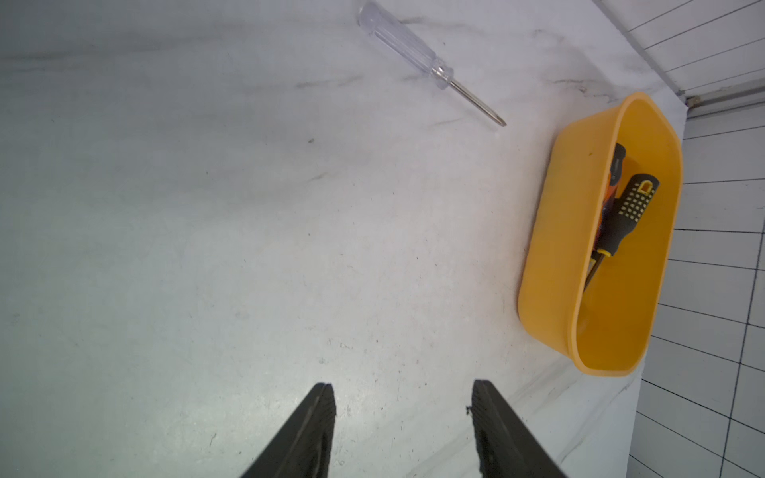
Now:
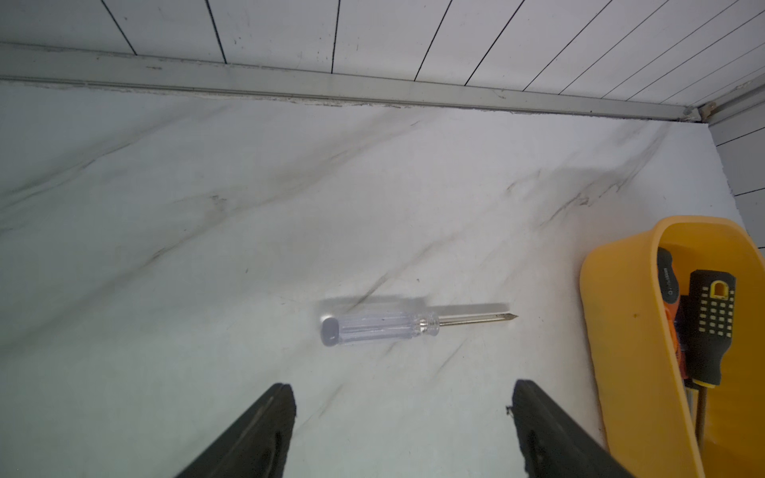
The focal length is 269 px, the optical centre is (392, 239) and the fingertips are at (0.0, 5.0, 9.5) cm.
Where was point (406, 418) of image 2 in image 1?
[400, 138]
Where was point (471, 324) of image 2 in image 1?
[473, 105]
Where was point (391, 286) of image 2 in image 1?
[422, 31]
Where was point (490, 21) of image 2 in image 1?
out of view
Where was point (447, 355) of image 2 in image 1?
[444, 119]
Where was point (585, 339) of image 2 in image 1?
[541, 185]
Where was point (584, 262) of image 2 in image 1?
[563, 130]
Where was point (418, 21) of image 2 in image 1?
out of view
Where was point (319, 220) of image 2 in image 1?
out of view
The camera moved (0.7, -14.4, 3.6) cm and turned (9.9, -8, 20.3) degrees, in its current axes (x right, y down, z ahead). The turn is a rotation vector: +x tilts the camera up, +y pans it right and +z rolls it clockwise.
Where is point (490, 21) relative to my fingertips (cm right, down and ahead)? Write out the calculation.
In image 1: out of view, so can't triangulate
Depth by eye ≈ 21.3 cm
Right of the camera ≈ 7.7 cm
Down from the camera ≈ -16.2 cm
From the fingertips = (right, down, depth) - fingertips = (7.7, -16.2, 21.3) - (0.0, 5.0, 9.5) = (7.7, -21.2, 11.8) cm
Between the fingers? no
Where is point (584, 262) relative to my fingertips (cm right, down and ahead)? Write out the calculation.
In image 1: (563, 130)
Lens distortion: small
With the camera's turn undone = (563, 130) rotated by (-9.9, 8, -20.3) degrees = (561, 114)
Parallax in y = 114 - 262 = -148 px
Pixels from centre = 114 - 239 = -125 px
Depth = (focal length · move down - pixels from centre · move ahead) / parallax = (269 · (-14.4) - (-125) · 3.6) / (-148) = (-3873.6 - (-450)) / (-148) = -3423.6 / (-148) = 23.1 cm
Right of the camera ≈ 16.4 cm
Down from the camera ≈ 1.8 cm
From the fingertips = (right, down, depth) - fingertips = (16.4, 1.8, 23.1) - (0.0, 5.0, 9.5) = (16.4, -3.2, 13.6) cm
Between the fingers? no
